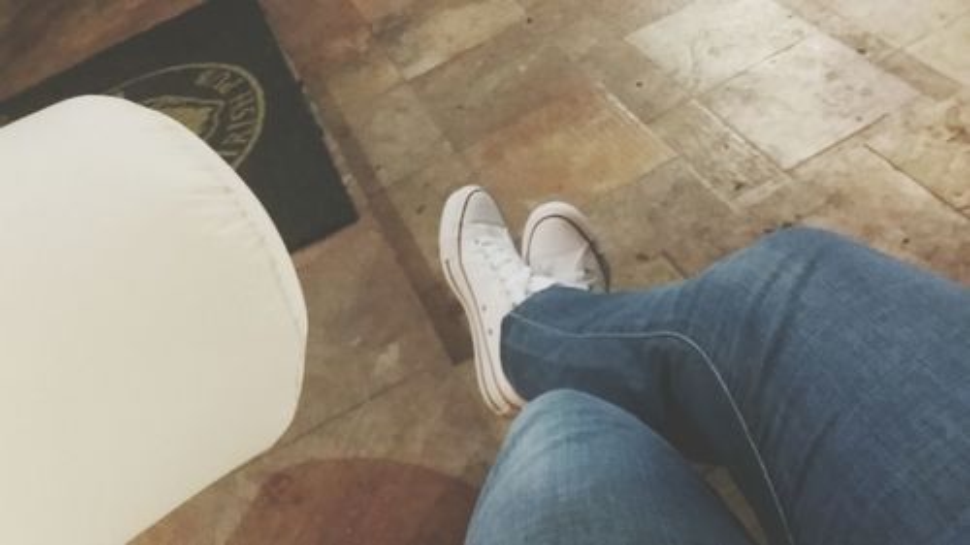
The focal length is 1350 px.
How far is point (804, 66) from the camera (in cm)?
157.8
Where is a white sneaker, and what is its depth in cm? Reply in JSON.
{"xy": [485, 284], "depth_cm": 142.8}
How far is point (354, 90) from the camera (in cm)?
182.2
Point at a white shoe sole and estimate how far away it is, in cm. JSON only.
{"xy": [470, 305], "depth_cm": 145.5}
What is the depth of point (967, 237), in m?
1.370
